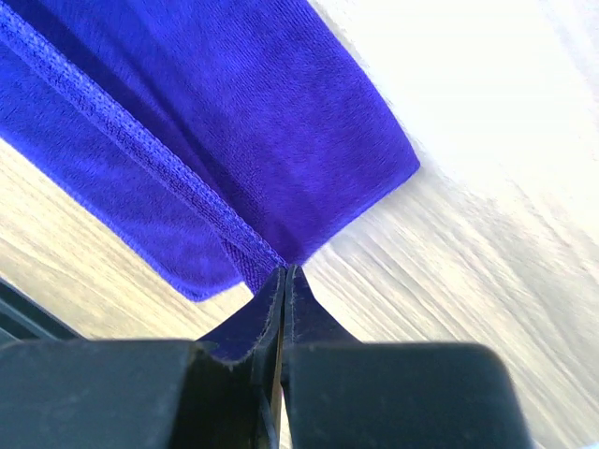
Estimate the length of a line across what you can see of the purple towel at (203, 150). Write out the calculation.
Physical span ≈ 20.3 cm
Edges: (18, 150), (412, 150)
Apparent span = 412 - 18 = 394 px
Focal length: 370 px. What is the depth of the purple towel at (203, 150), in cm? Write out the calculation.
Distance = focal length * physical span / apparent span = 370 * 20.3 / 394 = 19.1 cm
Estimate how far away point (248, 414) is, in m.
0.057
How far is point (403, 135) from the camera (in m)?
0.173
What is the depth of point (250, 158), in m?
0.186
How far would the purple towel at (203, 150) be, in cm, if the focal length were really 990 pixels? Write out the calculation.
Distance = focal length * physical span / apparent span = 990 * 20.3 / 394 = 51.0 cm
